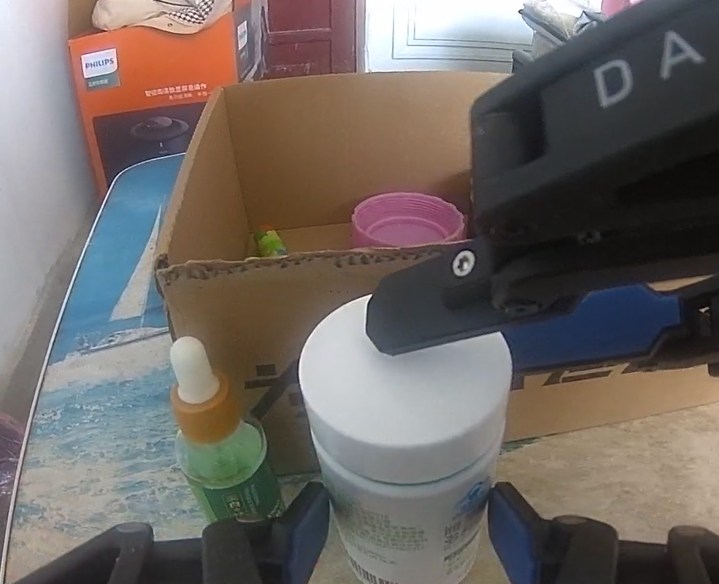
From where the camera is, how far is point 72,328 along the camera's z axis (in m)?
0.321

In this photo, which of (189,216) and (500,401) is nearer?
(500,401)

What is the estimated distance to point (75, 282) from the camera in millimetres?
363

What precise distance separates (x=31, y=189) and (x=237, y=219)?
1.072m

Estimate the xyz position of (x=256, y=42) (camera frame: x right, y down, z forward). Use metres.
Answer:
(-0.289, -0.687, 1.370)

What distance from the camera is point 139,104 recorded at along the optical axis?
1226 millimetres

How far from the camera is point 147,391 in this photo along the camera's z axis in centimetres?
27.4

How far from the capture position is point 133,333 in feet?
1.026

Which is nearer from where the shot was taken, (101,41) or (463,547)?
(463,547)

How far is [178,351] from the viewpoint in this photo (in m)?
0.153

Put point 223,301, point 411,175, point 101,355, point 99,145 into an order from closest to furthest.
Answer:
point 223,301
point 101,355
point 411,175
point 99,145

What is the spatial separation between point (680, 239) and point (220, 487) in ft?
0.520

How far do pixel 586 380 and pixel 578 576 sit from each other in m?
0.158

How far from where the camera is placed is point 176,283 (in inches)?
6.24

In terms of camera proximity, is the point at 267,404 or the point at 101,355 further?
the point at 101,355

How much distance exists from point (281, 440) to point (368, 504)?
10.5 centimetres

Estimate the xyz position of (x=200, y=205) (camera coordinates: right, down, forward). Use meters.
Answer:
(-0.069, -0.038, 0.227)

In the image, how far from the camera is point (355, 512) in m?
0.120

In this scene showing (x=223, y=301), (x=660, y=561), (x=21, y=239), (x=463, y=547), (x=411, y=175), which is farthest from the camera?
(x=21, y=239)

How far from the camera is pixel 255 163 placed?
36.2 centimetres

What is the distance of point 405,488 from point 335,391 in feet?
0.080

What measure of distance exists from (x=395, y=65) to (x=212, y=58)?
1.026 metres

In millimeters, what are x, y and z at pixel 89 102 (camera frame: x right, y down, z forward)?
(-689, -500, 1215)
